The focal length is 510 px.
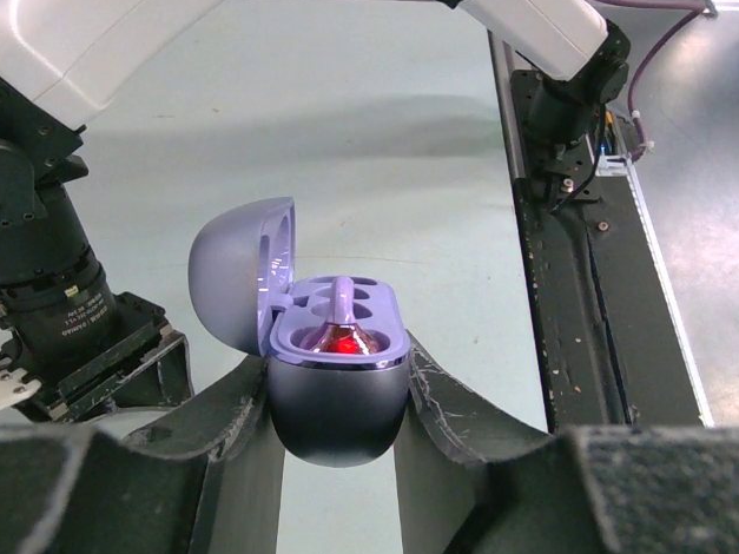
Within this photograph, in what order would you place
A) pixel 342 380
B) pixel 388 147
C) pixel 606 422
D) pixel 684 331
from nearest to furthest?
1. pixel 342 380
2. pixel 606 422
3. pixel 684 331
4. pixel 388 147

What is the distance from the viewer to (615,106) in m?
0.600

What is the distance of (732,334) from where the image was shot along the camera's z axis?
0.454 metres

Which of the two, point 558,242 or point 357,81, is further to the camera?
point 357,81

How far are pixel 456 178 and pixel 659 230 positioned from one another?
0.205 metres

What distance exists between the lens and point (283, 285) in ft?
0.336

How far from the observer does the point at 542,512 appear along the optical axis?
0.107 feet

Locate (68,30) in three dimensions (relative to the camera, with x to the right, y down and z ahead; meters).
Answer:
(-0.122, -0.100, 0.199)

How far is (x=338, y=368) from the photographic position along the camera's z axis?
9.1cm

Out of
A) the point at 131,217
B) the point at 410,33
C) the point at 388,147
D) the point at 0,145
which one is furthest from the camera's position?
the point at 410,33

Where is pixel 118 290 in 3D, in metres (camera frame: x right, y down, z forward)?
(-0.230, 0.012, 0.453)

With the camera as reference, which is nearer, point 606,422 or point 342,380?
point 342,380

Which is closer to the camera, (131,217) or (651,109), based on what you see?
(131,217)

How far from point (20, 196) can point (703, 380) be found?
49.7cm

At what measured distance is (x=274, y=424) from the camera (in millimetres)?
80

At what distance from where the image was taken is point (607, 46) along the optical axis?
17.12 inches

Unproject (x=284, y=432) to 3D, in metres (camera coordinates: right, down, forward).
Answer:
(-0.013, 0.024, 0.076)

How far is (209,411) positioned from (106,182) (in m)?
0.516

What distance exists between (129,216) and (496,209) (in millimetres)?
369

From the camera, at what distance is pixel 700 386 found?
427 mm

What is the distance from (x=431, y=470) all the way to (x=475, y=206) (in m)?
0.503

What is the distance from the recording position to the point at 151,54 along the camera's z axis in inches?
8.80

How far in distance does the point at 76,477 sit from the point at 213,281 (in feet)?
0.188
